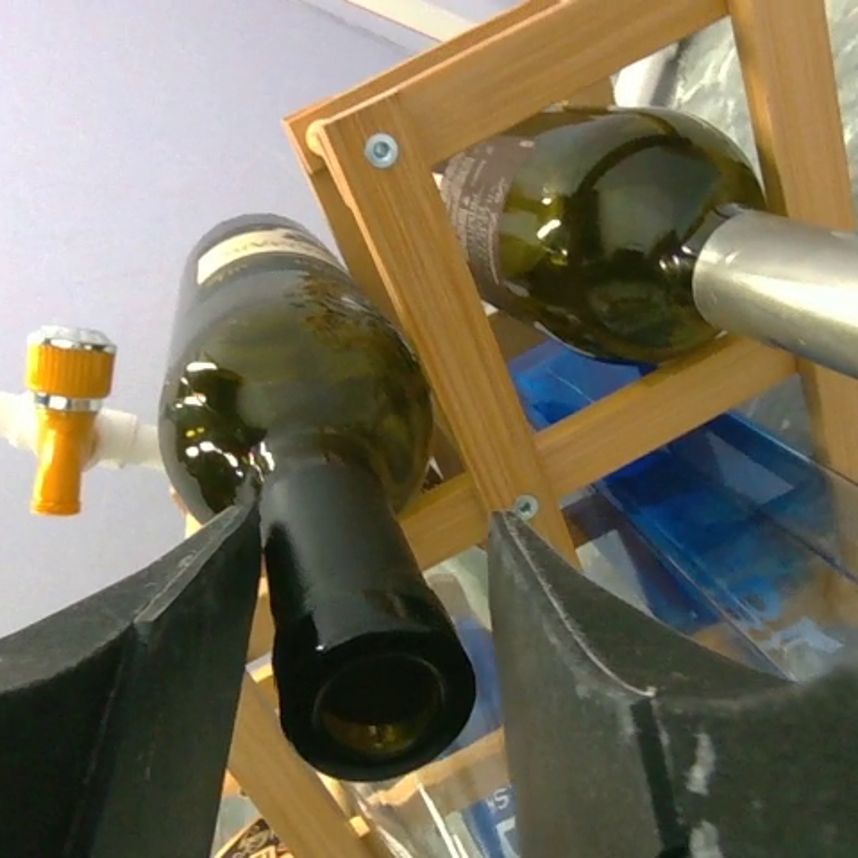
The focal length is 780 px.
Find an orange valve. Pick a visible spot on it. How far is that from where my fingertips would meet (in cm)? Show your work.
Where the fingertips would meet: at (371, 523), depth ≈ 14.9 cm
Orange valve: at (68, 361), depth ≈ 34.7 cm
Ahead = object depth - fingertip depth = 34.7 - 14.9 = 19.8 cm
Right of the fingertips ≈ -14.4 cm
Down from the fingertips ≈ -4.7 cm
Distance = sqrt(ahead^2 + right^2 + down^2) = sqrt(19.8^2 + (-14.4)^2 + (-4.7)^2) = 24.9 cm
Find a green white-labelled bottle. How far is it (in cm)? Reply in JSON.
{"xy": [626, 249], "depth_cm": 20.4}
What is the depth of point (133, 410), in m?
0.66
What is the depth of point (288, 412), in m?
0.17
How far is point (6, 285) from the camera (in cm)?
63.1
